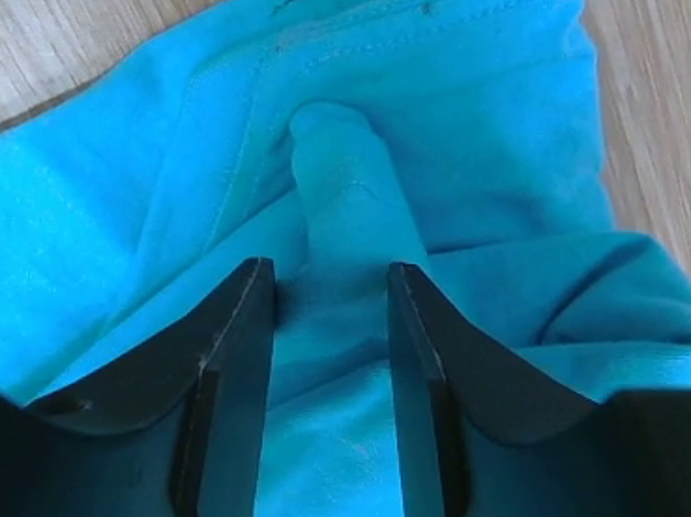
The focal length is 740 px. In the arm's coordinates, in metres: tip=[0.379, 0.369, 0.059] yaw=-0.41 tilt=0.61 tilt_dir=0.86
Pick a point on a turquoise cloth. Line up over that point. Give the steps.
Turquoise cloth: pixel (341, 160)
Spot straight below the gripper: (326, 277)
Error right in the image ≈ 0.005 m
Error up in the image ≈ 0.021 m
Image right, in the arm's axes = (cos(yaw), sin(yaw)) = (cos(-0.41), sin(-0.41)) = (0.917, -0.399)
Image up, in the arm's axes = (-sin(yaw), cos(yaw)) = (0.399, 0.917)
Move = error right * image right + error up * image up = 0.005 * (0.917, -0.399) + 0.021 * (0.399, 0.917) = (0.013, 0.017) m
Target = tip + move = (0.379, 0.369) + (0.013, 0.017) = (0.392, 0.386) m
Length of the move = sqrt(0.013^2 + 0.017^2) = 0.021 m
Lined up before moving (within 0.02 m)? 0.021 >= 0.02, so no
